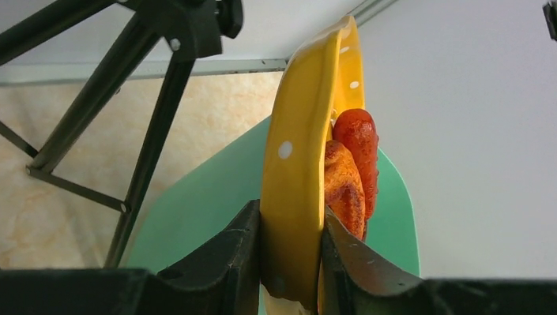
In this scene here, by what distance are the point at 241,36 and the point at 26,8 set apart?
33.5cm

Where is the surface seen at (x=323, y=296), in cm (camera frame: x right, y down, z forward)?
(1.3, 4.2, 10.0)

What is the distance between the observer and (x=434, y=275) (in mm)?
762

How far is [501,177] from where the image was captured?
0.638 meters

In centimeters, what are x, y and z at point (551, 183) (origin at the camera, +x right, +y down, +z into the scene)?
(49.1, 4.7, 59.4)

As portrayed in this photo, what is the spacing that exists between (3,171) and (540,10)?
2.557ft

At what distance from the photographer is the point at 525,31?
568mm

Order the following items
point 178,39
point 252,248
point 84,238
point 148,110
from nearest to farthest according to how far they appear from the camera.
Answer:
point 252,248 < point 178,39 < point 84,238 < point 148,110

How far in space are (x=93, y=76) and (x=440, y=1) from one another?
0.631m

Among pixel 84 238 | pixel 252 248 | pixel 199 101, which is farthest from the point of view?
pixel 199 101

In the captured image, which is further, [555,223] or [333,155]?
[555,223]

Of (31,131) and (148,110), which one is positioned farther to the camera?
(148,110)

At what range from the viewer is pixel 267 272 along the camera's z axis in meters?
0.119

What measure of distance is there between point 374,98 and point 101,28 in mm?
542

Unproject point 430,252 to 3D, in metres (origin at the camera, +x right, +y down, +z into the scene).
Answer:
(0.345, 0.214, 0.753)

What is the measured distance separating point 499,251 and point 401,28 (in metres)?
0.493

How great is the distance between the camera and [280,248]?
116 mm

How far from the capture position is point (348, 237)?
0.101 m

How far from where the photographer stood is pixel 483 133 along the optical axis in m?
0.640

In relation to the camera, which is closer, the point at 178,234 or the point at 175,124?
the point at 178,234

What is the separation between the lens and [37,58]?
39.3 cm

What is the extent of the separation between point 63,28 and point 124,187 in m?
0.274

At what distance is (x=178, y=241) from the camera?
31.7cm
